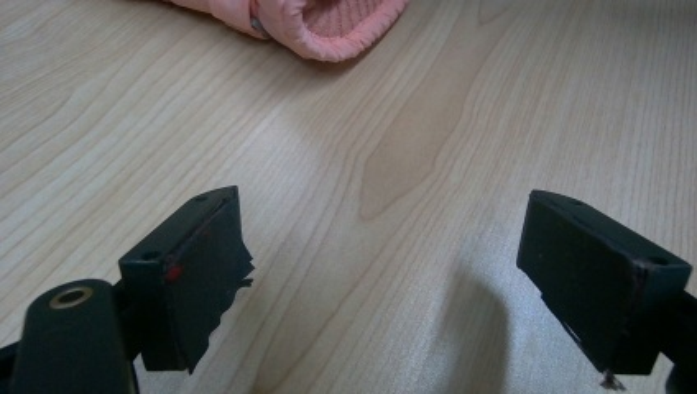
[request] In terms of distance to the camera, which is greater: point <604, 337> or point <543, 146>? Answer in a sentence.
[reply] Point <543, 146> is further.
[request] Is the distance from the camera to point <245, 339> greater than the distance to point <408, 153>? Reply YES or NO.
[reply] NO
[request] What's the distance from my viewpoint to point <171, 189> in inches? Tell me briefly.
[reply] About 4.8 inches from the camera.
